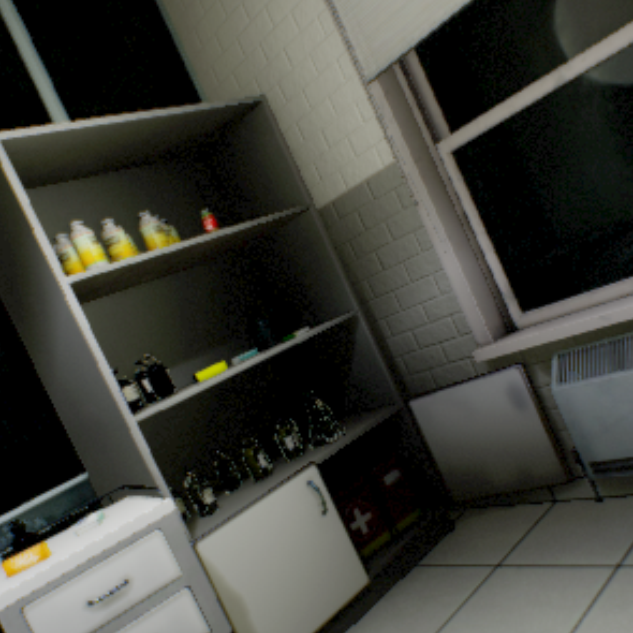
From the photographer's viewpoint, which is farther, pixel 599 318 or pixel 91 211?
pixel 91 211

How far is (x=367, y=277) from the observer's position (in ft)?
10.6

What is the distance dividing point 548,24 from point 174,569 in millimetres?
2204

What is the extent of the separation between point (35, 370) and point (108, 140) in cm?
94

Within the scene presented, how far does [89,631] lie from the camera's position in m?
1.75

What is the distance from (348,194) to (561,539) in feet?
5.64

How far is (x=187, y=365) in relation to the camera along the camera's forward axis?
3077mm

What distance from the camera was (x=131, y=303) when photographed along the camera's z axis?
3.00 meters

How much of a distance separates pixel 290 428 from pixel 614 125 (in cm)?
179

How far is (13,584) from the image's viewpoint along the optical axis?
172 centimetres

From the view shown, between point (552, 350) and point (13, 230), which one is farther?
point (552, 350)

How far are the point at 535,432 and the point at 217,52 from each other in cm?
235

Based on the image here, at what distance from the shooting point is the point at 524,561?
249 centimetres

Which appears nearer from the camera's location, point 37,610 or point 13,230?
point 37,610

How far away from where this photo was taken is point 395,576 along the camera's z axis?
281cm

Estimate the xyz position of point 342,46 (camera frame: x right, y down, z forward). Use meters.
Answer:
(0.12, -1.12, 2.91)

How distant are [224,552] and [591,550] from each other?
1.28 metres

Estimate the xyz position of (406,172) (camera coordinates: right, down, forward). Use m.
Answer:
(0.38, -0.59, 2.86)

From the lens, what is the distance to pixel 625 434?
2414mm

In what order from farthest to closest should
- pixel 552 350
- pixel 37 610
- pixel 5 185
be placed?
pixel 552 350, pixel 5 185, pixel 37 610

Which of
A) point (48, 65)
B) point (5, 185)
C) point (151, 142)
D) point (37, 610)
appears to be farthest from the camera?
point (48, 65)

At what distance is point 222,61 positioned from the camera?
11.3 feet

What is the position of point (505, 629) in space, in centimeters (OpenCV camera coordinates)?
(60, 100, 212)
